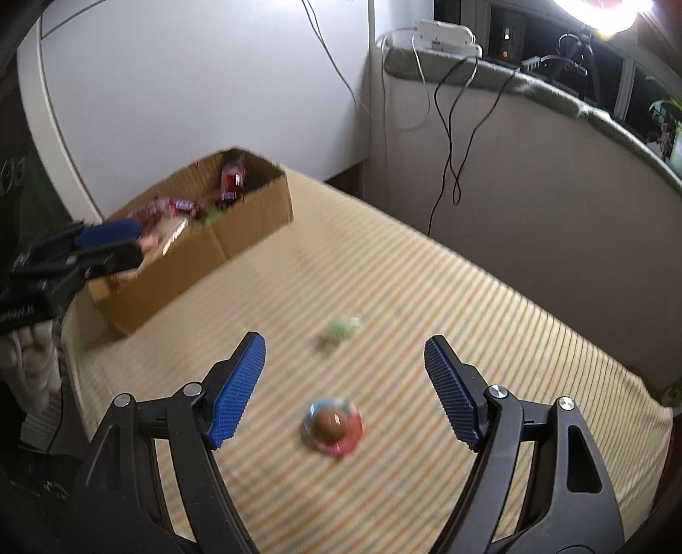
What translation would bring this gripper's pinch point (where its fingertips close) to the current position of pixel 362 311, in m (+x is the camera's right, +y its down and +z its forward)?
(0.016, 0.002, 0.099)

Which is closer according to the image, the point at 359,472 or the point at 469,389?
the point at 469,389

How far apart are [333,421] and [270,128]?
18.43 inches

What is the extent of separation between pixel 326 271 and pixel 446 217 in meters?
0.444

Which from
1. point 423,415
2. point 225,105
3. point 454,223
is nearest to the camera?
point 423,415

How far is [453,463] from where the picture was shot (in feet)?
0.451

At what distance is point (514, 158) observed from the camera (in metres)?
0.385

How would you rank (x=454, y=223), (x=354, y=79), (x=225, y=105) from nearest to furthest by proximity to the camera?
1. (x=225, y=105)
2. (x=354, y=79)
3. (x=454, y=223)

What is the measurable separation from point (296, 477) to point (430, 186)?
1.998 ft

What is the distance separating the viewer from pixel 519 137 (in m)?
0.353

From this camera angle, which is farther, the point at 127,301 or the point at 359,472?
the point at 127,301

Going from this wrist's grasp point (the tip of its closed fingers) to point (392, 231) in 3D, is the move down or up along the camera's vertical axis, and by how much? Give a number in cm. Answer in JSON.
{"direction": "up", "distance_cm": 7.8}

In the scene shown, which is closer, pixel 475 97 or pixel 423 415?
pixel 423 415

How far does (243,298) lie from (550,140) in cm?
52.9

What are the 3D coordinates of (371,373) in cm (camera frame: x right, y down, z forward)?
(2.2, 8.2, 19.1)

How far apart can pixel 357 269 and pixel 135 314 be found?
0.781ft

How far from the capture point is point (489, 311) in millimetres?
217

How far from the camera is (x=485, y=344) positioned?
0.196 metres

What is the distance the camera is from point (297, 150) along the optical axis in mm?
500

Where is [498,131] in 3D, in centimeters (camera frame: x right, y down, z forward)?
(29.1, -25.5, 37.8)

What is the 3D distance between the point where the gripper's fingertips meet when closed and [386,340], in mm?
90

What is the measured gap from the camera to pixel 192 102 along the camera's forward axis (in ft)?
0.947

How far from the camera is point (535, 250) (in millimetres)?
448

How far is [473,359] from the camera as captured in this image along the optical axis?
0.621ft

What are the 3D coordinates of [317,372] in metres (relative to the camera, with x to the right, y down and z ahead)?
(-0.020, 0.082, 0.194)

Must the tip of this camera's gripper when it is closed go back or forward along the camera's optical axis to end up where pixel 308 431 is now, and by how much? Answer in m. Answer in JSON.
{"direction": "forward", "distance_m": 0.031}

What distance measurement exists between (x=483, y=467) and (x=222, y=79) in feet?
1.584
